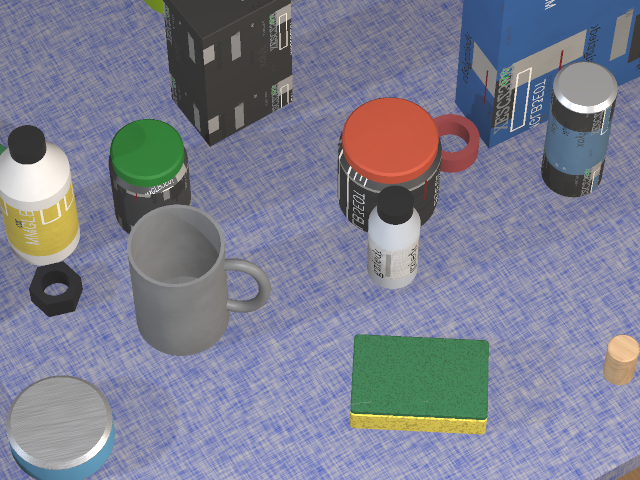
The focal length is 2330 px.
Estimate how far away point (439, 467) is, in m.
1.877
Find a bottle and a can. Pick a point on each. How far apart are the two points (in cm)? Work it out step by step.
Bottle: pixel (393, 238), depth ≈ 190.3 cm
Can: pixel (578, 128), depth ≈ 192.3 cm
Gap in the image plane ≈ 17.8 cm
Depth gap = 192.3 - 190.3 = 2.0 cm
Total distance = √(gap in the image plane² + depth gap²) = √(17.8² + 2.0²) = 17.9 cm
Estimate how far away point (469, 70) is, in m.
2.002
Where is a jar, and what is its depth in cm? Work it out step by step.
Pixel: (388, 158)
Opposite edges: (338, 163), (440, 166)
Size in pixels = √((440 - 338)² + (166 - 163)²) = 102 px
Actual size ≈ 8.5 cm
Depth = focal length · actual size / size in pixels = 2330 · 8.5 / 102 = 194.2 cm
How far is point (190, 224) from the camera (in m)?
1.897
